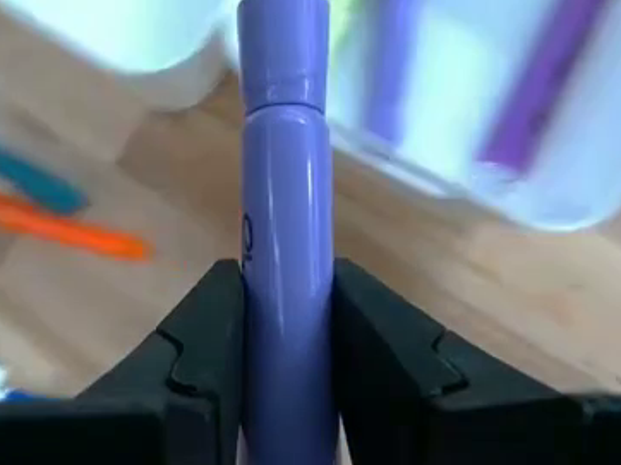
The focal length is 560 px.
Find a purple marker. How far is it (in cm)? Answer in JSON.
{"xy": [280, 203], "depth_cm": 9.4}
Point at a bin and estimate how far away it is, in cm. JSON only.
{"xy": [568, 83], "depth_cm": 24.3}
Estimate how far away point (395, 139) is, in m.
0.252
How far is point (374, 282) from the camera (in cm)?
9.2
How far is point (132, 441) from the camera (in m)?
0.035
